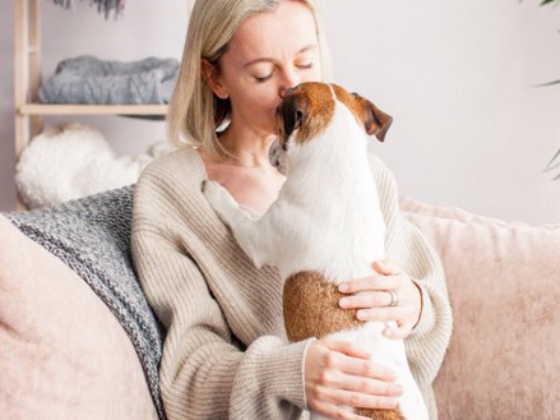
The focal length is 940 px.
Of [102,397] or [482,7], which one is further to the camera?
[482,7]

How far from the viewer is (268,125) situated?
1673mm

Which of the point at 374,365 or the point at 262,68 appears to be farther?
the point at 262,68

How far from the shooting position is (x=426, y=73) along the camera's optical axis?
134 inches

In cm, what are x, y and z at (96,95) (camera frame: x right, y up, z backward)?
(-60, 38, -311)

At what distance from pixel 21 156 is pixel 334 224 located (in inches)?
81.0

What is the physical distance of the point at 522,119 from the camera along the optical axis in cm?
338

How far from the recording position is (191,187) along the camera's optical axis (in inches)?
64.7

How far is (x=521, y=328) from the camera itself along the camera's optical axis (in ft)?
5.44

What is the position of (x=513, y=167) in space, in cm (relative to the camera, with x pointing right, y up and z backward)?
(85, 15, -341)

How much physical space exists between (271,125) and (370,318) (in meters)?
0.48

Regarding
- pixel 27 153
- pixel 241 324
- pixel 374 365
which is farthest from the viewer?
pixel 27 153

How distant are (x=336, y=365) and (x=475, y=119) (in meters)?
2.30

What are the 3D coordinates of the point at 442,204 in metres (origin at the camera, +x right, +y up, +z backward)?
(0.60, 0.02, -3.46)

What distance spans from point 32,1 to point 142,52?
0.42 m

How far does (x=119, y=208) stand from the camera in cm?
173

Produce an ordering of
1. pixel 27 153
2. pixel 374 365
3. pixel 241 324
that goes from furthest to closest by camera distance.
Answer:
pixel 27 153 → pixel 241 324 → pixel 374 365

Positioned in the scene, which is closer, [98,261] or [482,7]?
[98,261]

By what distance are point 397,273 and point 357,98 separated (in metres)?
0.31

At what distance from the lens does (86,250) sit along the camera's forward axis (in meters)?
1.49

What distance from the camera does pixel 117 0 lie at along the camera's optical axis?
3.05m

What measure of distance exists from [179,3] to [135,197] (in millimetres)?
1962

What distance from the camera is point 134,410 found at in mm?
1403
